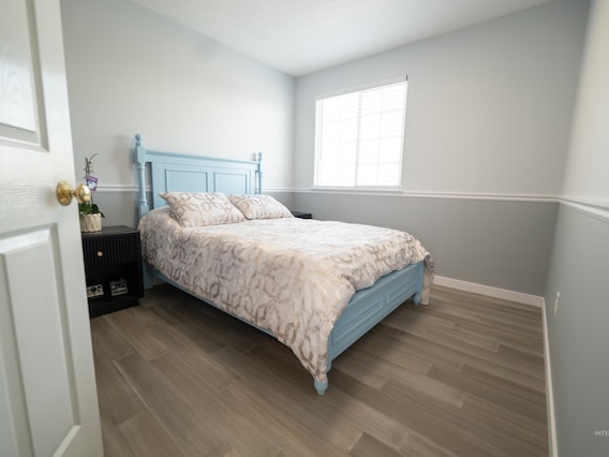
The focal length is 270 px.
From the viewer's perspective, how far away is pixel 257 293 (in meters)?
1.57

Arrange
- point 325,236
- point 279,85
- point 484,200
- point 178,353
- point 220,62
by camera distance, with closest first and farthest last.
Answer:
1. point 178,353
2. point 325,236
3. point 484,200
4. point 220,62
5. point 279,85

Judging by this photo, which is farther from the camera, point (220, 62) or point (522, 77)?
point (220, 62)

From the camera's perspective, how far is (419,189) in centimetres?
305

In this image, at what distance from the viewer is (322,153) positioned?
3957mm

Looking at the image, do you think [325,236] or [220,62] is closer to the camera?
[325,236]

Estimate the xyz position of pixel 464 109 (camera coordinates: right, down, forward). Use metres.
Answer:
(1.60, -1.19, 2.71)

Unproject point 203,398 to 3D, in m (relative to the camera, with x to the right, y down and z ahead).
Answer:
(-0.49, 0.82, 1.31)

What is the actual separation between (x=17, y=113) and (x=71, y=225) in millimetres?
316

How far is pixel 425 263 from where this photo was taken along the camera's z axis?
2362 mm

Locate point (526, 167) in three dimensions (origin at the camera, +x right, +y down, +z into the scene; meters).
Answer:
(2.02, -0.55, 2.46)

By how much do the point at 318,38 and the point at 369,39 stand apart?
0.54 meters

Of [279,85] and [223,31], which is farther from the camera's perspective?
[279,85]

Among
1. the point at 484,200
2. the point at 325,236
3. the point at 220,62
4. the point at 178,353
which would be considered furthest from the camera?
the point at 220,62

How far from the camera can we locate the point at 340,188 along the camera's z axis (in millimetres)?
3743

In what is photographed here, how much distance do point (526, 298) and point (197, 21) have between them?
412cm

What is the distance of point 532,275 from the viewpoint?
8.10ft

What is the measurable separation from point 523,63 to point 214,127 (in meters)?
3.11

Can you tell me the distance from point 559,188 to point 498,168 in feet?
1.58

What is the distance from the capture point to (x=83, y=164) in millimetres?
2300

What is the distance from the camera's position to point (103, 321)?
2025mm

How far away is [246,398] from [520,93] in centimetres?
321

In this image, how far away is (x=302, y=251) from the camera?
1.57m
